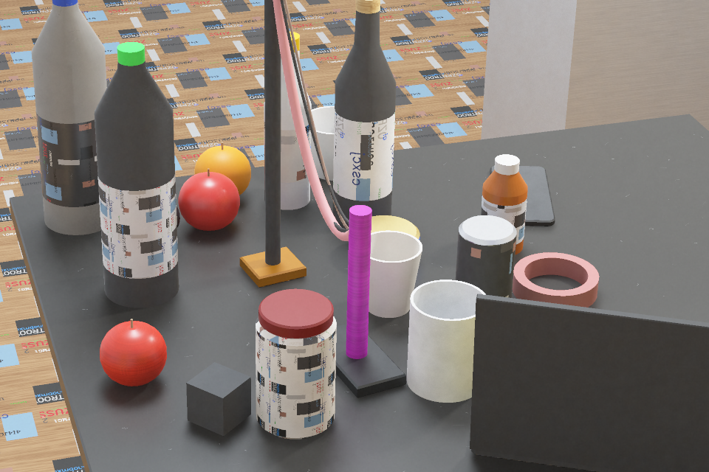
Which one is closer up, the bottle located at 364,120 or the spot at 708,448? Answer: spot at 708,448
Let me know the depth of the can located at 487,254. (in meters) Answer: 1.88
Report the depth value at the spot at 562,459. (in meters) Answer: 1.71
Which has the lower depth value, the spot at 383,423 or the spot at 303,203? Answer: spot at 383,423
Tell me how much more distant the spot at 66,423 is than the spot at 540,216. (in meters) Answer: 0.90
Give the depth of the spot at 223,428 relative to the camera. (in meters) Answer: 1.74
